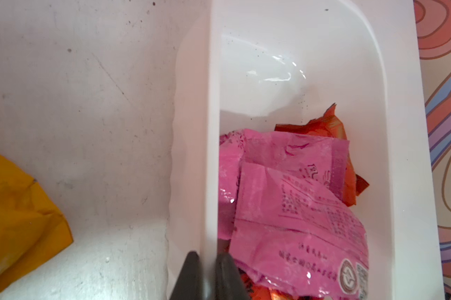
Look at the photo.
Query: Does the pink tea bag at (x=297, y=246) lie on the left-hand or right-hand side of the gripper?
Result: right
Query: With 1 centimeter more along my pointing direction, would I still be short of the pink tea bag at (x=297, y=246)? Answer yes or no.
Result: yes
